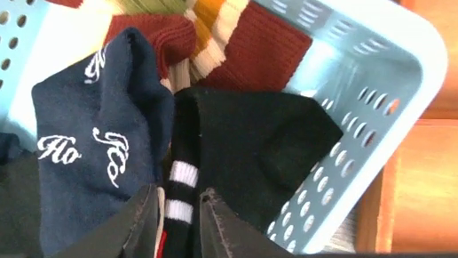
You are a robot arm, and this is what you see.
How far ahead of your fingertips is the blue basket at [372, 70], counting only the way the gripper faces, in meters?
Approx. 0.070 meters.
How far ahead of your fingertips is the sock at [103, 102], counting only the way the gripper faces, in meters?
Approx. 0.043 meters.
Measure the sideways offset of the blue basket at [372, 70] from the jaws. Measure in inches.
Right by 3.8 inches.
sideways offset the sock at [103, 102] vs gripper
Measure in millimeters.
Left by 32 millimeters.
